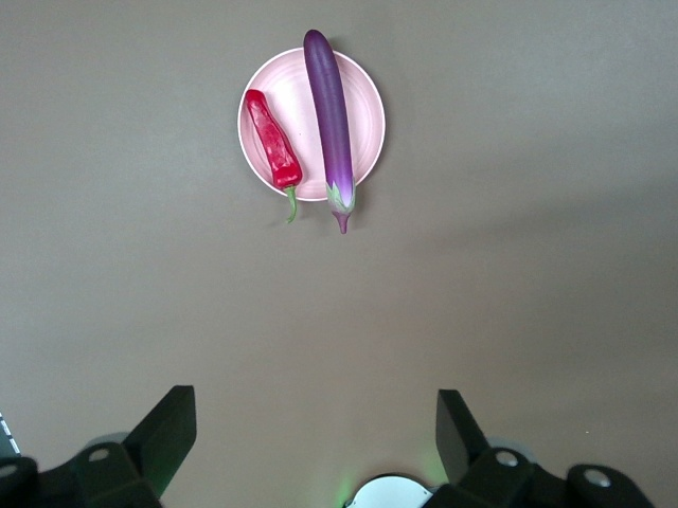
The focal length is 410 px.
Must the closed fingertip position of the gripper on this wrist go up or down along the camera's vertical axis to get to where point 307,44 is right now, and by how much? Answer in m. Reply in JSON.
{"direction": "up", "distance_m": 0.319}

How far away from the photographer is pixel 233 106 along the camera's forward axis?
57.2cm

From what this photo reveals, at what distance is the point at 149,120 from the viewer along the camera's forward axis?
58.3 cm

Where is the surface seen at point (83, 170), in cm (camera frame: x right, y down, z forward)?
(-38.6, -13.1, 60.7)

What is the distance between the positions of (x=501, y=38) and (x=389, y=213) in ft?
0.886

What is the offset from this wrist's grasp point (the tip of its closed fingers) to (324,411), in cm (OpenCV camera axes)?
(-1.9, 19.4, 52.3)

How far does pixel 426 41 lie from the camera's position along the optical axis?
0.537 meters

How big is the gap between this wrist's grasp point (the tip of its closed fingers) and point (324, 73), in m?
0.435

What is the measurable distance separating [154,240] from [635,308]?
73.7 centimetres

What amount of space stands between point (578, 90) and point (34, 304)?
882 mm

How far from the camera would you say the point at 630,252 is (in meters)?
0.592

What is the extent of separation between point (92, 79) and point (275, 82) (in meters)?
0.263

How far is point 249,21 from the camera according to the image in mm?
543

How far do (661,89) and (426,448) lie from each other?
632 mm

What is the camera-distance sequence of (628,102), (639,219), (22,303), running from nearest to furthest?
(628,102)
(639,219)
(22,303)

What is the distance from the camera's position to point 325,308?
64.1cm

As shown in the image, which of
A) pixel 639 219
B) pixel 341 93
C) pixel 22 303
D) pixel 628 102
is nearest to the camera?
pixel 341 93

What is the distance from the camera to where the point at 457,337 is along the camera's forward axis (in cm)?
64.0

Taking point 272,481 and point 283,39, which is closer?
point 283,39

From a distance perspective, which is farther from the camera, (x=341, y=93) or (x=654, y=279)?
(x=654, y=279)

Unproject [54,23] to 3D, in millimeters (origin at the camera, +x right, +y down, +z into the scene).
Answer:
(-393, -321, 557)

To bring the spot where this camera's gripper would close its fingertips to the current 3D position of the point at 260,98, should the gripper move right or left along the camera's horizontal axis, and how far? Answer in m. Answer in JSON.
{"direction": "left", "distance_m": 0.097}

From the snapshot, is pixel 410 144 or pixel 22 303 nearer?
pixel 410 144

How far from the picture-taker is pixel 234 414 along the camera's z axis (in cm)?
69.9

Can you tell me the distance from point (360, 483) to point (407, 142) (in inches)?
22.88

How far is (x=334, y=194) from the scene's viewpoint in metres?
0.531

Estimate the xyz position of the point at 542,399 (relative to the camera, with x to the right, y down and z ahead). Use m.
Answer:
(0.324, 0.228, 0.659)
